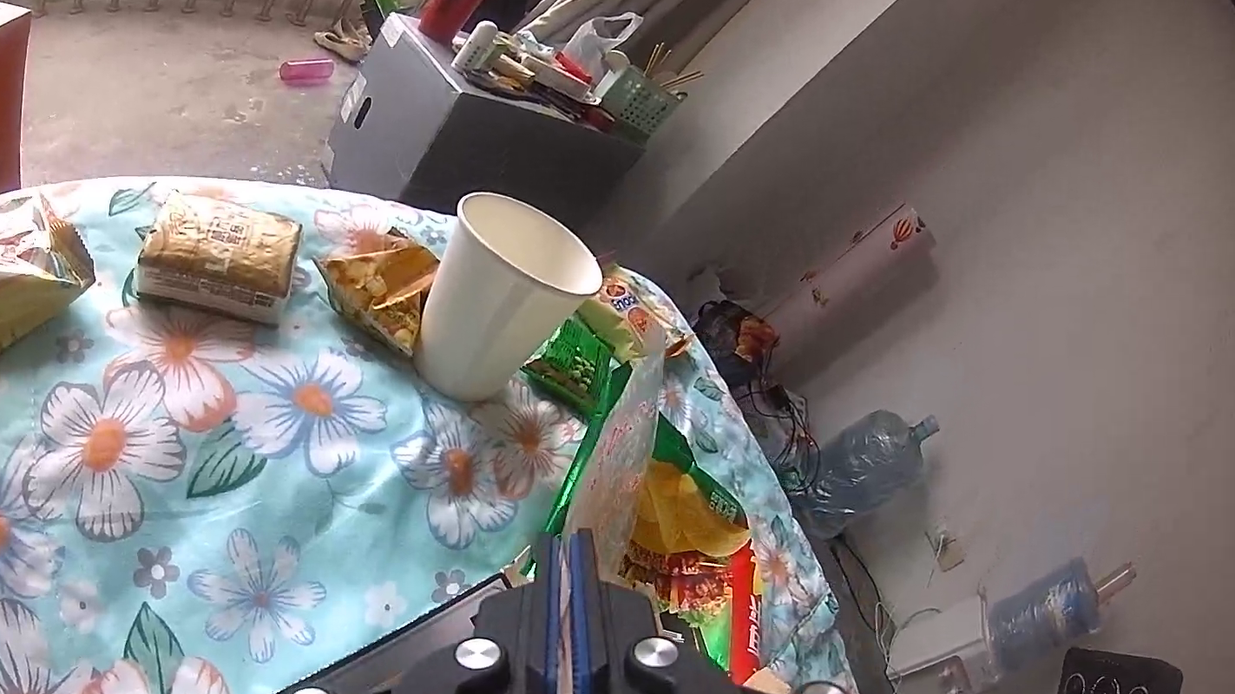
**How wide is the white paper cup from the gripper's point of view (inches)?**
I'd estimate 2.3 inches.

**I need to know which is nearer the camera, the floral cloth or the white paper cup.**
Should be the floral cloth.

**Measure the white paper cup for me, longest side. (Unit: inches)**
Probably 3.9 inches.

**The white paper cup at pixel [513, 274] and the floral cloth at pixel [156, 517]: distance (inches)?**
I'd say 6.4 inches.

